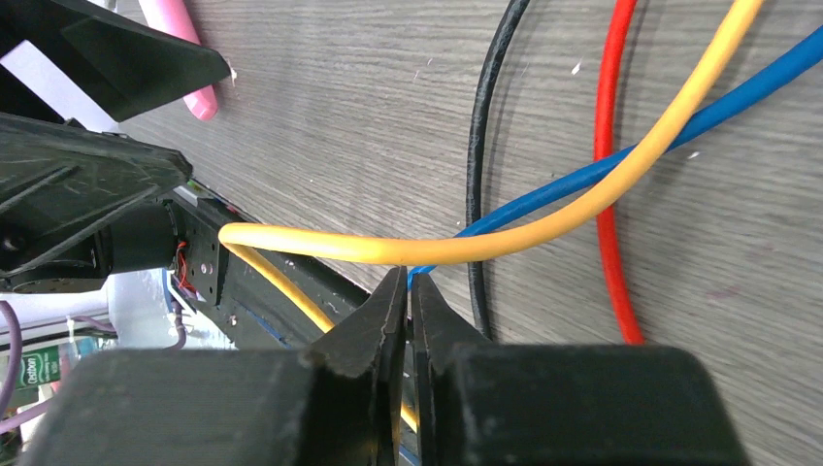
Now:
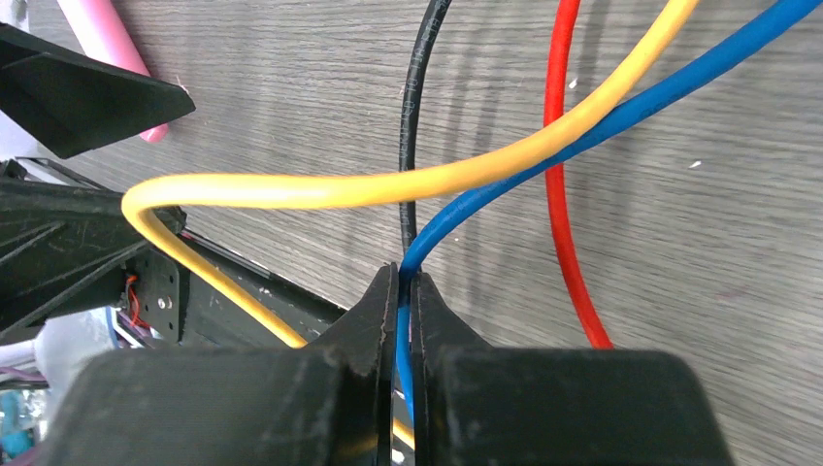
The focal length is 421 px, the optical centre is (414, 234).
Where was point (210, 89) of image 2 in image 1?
[253, 72]
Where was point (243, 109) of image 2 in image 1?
[280, 91]
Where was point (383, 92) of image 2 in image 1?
[400, 76]
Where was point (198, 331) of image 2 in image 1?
[233, 297]
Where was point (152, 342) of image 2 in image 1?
[196, 304]
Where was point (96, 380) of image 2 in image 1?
on the gripper
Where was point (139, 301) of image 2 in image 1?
[187, 265]
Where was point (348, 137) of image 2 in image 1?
[368, 119]
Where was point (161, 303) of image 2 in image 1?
[203, 268]
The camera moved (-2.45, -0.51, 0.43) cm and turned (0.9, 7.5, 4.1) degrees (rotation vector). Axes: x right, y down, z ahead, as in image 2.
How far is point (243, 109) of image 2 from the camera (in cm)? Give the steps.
Match in image 1: (280, 91)
Lens distortion: small
Without the rotation = (280, 91) rotated by (-0.9, -7.5, -4.1) degrees = (207, 103)
Shift in x = 207 - 243 = -36 px
Pixels from centre = 207 - 414 = -207 px
Depth = (focal length * move right - pixels from centre * move ahead) / shift = (421 * (-2.45) - (-207) * 0.43) / (-36) = (-1031.45 - (-89.01)) / (-36) = -942.44 / (-36) = 26.2 cm
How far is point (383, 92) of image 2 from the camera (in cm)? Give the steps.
Match in image 1: (400, 76)
Lens distortion: small
Without the rotation = (400, 76) rotated by (-0.9, -7.5, -4.1) degrees = (333, 85)
Shift in x = 333 - 383 = -50 px
Pixels from centre = 333 - 414 = -81 px
Depth = (focal length * move right - pixels from centre * move ahead) / shift = (421 * (-2.45) - (-81) * 0.43) / (-50) = (-1031.45 - (-34.83)) / (-50) = -996.62 / (-50) = 19.9 cm
